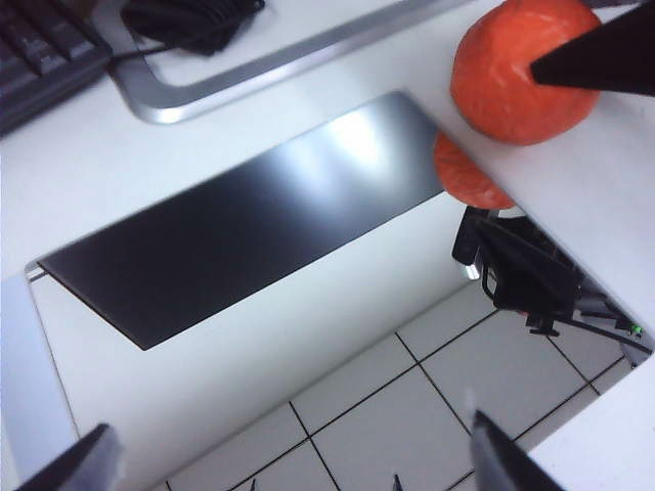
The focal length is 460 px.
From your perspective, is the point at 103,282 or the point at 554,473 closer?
the point at 554,473

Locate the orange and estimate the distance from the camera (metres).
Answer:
(512, 77), 0.215 metres

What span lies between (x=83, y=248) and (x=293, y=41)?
191 millimetres

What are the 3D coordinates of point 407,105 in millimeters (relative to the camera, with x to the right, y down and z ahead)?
(44, -86, 285)

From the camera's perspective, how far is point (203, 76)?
0.30 metres

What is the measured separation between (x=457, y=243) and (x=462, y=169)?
0.05 m

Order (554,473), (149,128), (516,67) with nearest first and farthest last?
(554,473), (516,67), (149,128)

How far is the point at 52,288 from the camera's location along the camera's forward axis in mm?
229

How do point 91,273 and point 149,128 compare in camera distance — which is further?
point 149,128

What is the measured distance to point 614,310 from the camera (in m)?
0.22

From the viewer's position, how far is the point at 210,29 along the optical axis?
296 mm

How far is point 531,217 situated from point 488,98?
0.07 metres

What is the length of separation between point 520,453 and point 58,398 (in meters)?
0.20

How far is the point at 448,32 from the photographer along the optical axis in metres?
0.32

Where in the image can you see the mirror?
[307, 338]

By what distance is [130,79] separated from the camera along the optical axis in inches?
11.63

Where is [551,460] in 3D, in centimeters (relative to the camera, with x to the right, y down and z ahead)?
(8.7, 8.6, 18.8)

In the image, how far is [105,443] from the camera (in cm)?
9.0

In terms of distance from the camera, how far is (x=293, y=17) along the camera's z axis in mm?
332
